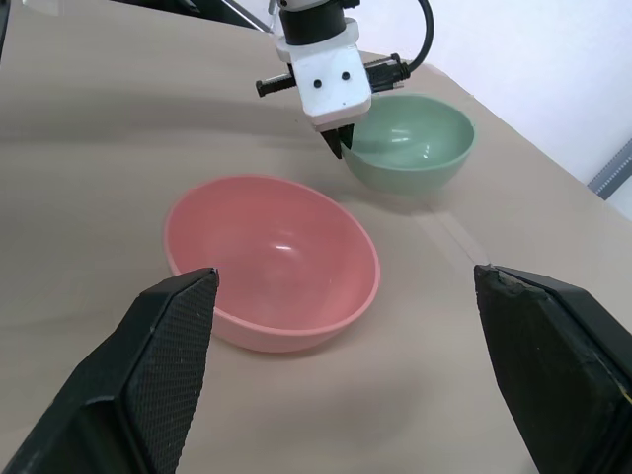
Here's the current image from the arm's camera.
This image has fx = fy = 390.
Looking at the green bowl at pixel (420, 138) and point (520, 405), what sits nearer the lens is point (520, 405).
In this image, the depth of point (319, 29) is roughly 27.1 centimetres.
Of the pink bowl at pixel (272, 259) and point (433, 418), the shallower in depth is point (433, 418).
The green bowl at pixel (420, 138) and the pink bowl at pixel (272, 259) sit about 24.6 centimetres from each other.
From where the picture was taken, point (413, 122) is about 43.8 centimetres away.
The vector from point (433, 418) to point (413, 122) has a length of 31.3 centimetres.
